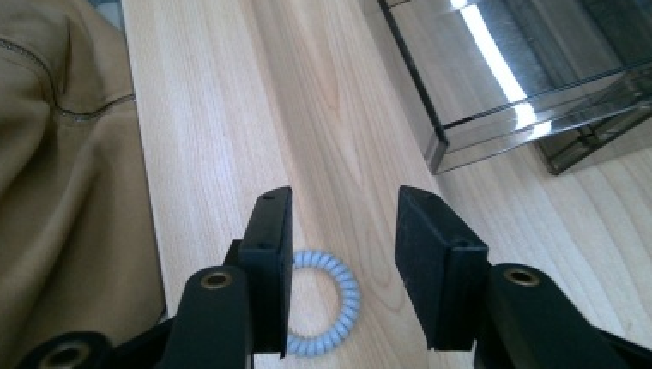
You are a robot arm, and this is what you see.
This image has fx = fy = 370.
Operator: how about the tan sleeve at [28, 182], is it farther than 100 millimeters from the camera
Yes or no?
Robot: yes
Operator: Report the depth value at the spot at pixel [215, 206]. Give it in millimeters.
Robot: 215 millimeters
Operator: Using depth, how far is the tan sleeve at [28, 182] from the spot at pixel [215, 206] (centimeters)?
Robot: 11.1 centimeters
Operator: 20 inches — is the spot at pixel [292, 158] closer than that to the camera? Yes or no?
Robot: yes
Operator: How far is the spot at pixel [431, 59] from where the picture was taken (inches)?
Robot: 9.2 inches
